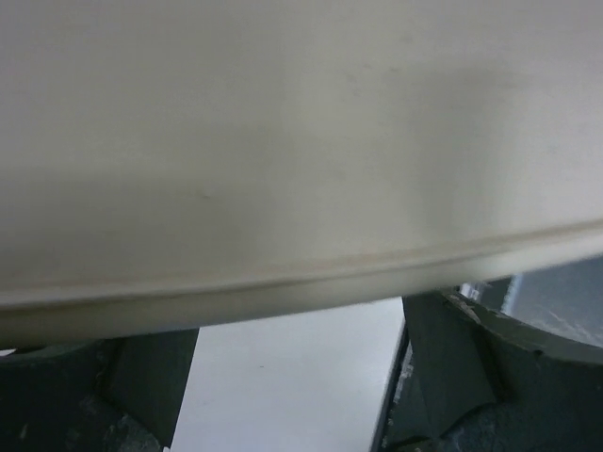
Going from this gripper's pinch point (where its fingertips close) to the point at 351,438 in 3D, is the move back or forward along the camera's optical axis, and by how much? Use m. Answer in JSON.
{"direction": "forward", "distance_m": 0.261}

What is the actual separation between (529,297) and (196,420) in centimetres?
38.6

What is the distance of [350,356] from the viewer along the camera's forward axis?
360 mm

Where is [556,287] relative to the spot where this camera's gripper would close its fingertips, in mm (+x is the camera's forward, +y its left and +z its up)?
(293, -306, -57)

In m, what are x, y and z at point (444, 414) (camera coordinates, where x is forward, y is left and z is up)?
(0.103, -0.039, -0.054)

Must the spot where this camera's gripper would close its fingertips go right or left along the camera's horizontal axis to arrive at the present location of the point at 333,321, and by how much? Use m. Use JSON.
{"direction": "right", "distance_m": 0.026}

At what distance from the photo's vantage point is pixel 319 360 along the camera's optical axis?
1.137 ft

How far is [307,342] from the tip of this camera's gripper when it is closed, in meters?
0.203

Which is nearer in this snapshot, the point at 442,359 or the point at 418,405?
the point at 442,359

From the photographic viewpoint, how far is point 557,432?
0.061 metres

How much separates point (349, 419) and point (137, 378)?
14.37 inches

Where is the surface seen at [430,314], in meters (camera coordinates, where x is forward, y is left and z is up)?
(0.113, -0.038, -0.028)

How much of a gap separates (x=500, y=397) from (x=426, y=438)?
0.467m

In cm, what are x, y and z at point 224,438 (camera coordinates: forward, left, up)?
(33.8, 7.7, -19.8)

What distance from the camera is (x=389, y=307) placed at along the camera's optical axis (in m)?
0.356

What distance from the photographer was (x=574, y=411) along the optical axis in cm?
5.6

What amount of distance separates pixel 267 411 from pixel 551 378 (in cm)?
33.4

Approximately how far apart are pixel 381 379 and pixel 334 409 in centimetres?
5.8

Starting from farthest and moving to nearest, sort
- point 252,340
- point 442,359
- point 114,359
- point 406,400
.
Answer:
1. point 406,400
2. point 252,340
3. point 442,359
4. point 114,359

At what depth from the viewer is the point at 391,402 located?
1.345 feet

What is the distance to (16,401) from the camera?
2.07 inches

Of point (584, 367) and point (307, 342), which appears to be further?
point (307, 342)

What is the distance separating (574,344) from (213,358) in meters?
0.276

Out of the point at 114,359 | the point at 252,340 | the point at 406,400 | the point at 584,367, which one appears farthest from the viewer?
the point at 406,400

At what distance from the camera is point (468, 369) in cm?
8.7

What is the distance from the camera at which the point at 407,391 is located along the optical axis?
411 millimetres

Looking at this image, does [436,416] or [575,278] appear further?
[575,278]
